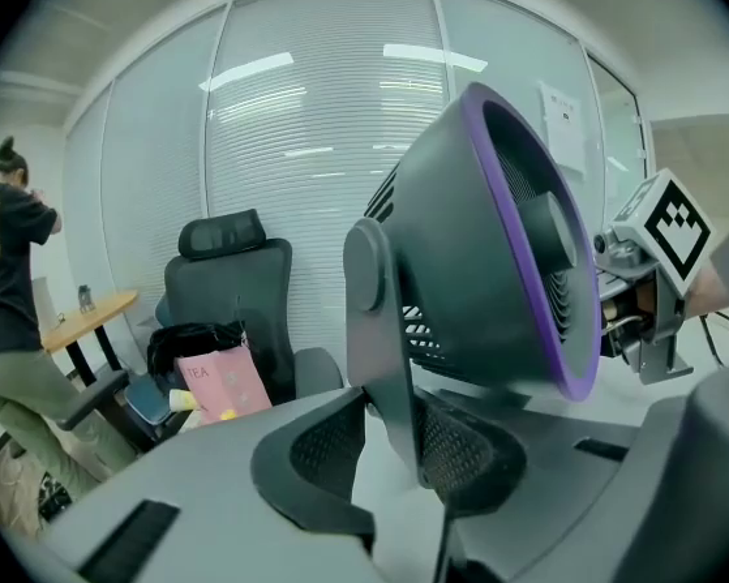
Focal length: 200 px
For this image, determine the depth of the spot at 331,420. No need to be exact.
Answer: 77 mm.
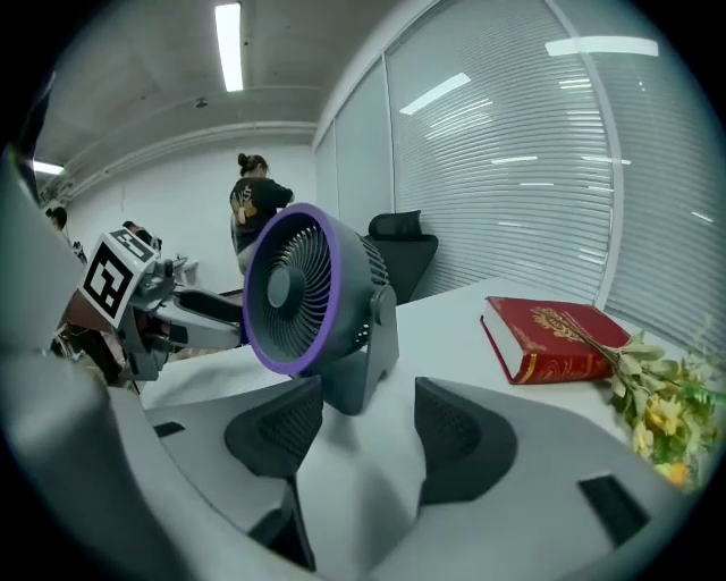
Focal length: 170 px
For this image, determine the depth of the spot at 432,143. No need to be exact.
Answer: 672 mm.
